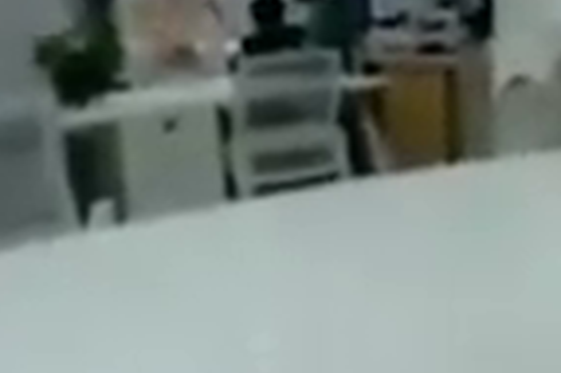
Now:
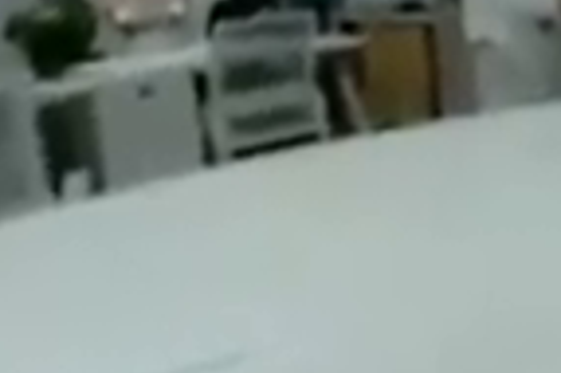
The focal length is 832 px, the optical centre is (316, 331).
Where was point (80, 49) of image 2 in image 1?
[106, 78]
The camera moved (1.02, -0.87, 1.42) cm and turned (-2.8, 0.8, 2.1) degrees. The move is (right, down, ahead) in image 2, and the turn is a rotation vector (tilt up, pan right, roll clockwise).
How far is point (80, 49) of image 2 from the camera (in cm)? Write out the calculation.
Same point in image 1: (106, 78)
Lens distortion: too large to triangulate
Depth by eye ≈ 329.0 cm
